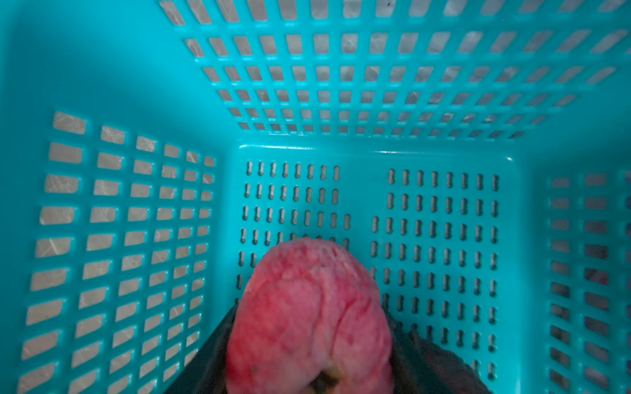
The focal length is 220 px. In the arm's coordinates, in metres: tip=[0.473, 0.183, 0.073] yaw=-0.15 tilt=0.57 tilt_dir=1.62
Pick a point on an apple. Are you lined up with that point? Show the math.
Apple: at (308, 317)
Spot straight below the gripper: (311, 319)
Gap right in the picture ≈ 0.003 m
Gap up in the picture ≈ 0.013 m
Picture right, in the arm's axes = (cos(yaw), sin(yaw)) = (cos(-0.15), sin(-0.15)) = (0.989, -0.149)
Picture up, in the arm's axes = (-sin(yaw), cos(yaw)) = (0.149, 0.989)
Move = gap right * picture right + gap up * picture up = 0.003 * (0.989, -0.149) + 0.013 * (0.149, 0.989) = (0.005, 0.012) m
Goal = tip + move = (0.473, 0.183) + (0.005, 0.012) = (0.478, 0.195) m
Distance to move = sqrt(0.005^2 + 0.012^2) = 0.013 m
Lined up (within 0.02 m)? 0.013 < 0.02, so yes
